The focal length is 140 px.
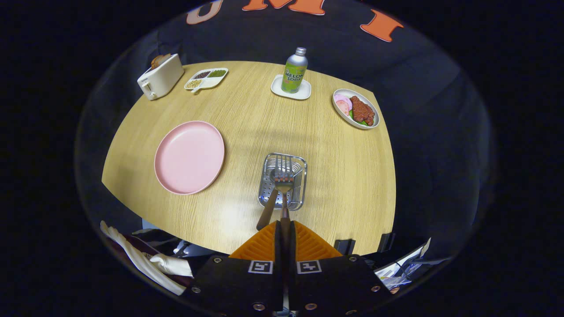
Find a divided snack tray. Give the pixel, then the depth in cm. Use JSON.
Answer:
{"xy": [206, 79], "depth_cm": 38.2}

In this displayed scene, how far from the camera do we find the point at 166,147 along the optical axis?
0.288 meters

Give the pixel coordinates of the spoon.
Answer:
[269,203]

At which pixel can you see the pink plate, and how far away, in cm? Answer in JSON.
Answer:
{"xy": [189, 157], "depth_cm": 30.4}

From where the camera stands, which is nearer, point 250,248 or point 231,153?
point 250,248

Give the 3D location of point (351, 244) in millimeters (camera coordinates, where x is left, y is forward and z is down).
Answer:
(-157, 265, 215)

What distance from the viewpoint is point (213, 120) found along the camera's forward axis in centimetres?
35.3

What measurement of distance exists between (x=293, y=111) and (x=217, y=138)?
0.766 ft

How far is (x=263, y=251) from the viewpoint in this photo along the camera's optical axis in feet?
0.275

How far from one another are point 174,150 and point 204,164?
0.363ft

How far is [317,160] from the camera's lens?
14.01 inches

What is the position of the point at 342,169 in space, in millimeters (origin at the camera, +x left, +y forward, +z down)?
(-149, 357, 15)

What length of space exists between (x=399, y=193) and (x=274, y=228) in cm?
47.9

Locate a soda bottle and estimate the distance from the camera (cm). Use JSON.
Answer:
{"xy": [294, 70], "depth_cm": 31.6}

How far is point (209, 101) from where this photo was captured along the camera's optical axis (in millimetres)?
372

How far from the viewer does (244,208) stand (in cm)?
29.0

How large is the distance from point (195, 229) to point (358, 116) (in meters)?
0.583

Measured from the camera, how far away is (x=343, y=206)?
321 millimetres

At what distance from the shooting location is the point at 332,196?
32.6cm

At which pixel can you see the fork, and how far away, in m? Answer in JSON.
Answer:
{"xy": [284, 187], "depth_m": 0.189}

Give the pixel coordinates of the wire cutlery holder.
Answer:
(301,164)

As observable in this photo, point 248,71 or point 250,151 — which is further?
point 248,71

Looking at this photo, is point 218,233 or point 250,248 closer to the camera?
point 250,248
